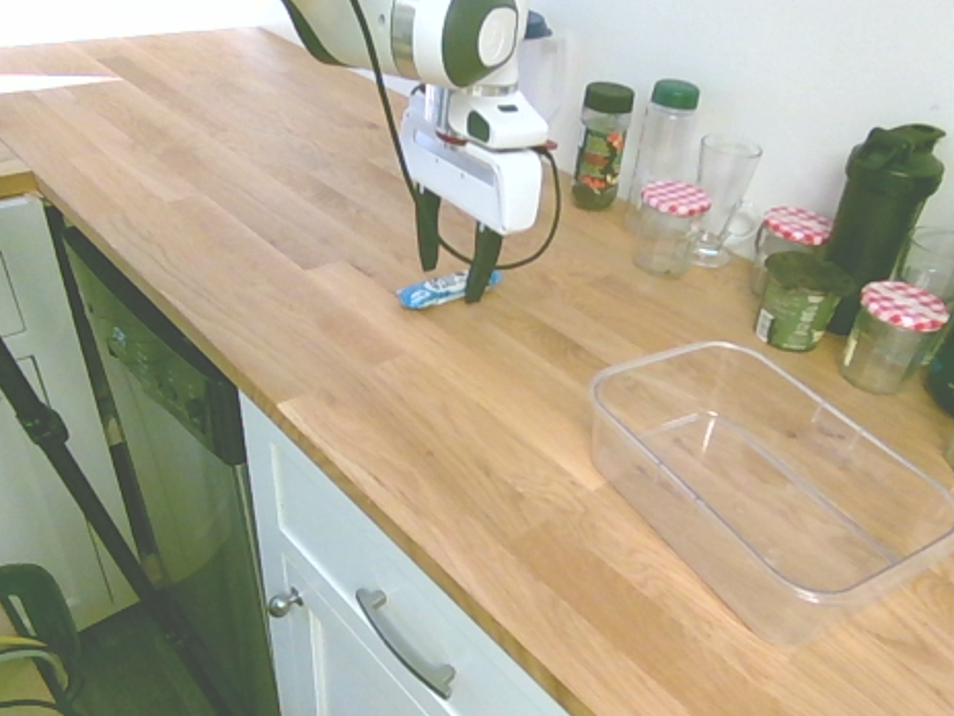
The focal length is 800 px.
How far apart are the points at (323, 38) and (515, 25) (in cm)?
16.0
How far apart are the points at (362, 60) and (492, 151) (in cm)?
13.3
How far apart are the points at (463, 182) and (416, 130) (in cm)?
9.6
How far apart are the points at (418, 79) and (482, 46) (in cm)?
6.1
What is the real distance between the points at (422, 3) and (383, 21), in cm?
3.6
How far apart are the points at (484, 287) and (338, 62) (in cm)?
25.9
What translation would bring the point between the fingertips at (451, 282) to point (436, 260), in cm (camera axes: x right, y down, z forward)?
-1.8, -2.9, 2.3
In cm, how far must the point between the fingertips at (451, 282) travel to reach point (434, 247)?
4.6
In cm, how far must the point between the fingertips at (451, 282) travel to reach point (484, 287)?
5.4
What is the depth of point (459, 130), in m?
0.74
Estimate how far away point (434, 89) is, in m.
0.74
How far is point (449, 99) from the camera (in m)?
0.74
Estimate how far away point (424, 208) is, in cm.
86.8
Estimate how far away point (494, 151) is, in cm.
72.2
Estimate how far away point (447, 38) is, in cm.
62.0
